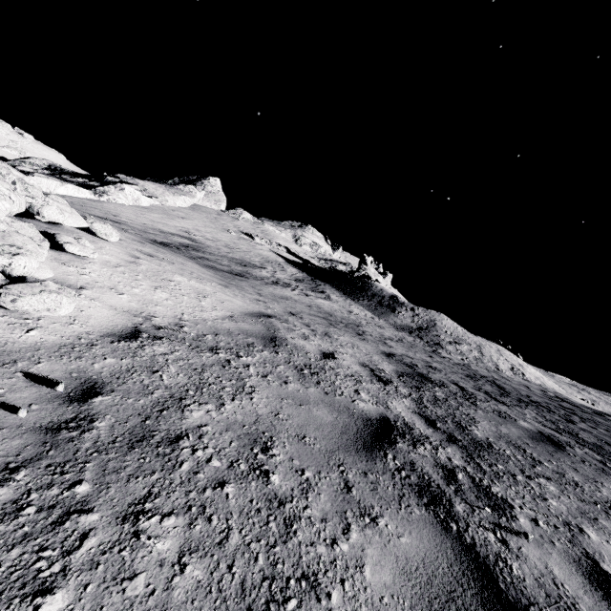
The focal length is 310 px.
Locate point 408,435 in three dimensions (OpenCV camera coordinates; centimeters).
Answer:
(119, 151, 354)

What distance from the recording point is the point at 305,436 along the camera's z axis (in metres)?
2.77

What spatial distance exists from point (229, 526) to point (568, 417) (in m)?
10.5

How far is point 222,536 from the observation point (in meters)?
1.62

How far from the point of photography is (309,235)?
57.5 metres

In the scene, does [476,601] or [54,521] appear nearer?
[54,521]

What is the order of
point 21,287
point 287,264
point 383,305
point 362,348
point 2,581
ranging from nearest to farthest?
point 2,581 → point 21,287 → point 362,348 → point 383,305 → point 287,264

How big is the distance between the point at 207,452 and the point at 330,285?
1135 inches

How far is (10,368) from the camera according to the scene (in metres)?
2.33

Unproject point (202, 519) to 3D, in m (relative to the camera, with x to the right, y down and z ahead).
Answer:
(-0.56, 1.17, 1.67)

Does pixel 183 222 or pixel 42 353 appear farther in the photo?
pixel 183 222

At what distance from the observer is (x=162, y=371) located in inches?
120

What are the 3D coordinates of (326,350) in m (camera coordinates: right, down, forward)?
(0.40, 0.89, 6.00)

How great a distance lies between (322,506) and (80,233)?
5.91m

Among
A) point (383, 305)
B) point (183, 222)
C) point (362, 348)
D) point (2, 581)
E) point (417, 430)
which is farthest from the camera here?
point (183, 222)

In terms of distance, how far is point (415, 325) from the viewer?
80.3ft

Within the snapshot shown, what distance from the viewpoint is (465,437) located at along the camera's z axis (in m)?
4.20

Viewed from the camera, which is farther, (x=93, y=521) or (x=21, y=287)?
(x=21, y=287)

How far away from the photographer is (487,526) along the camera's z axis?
2.41 metres

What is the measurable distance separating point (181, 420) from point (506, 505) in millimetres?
3009

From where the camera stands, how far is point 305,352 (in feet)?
17.1

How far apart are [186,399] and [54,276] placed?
2.65 metres

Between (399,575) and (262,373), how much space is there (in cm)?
241
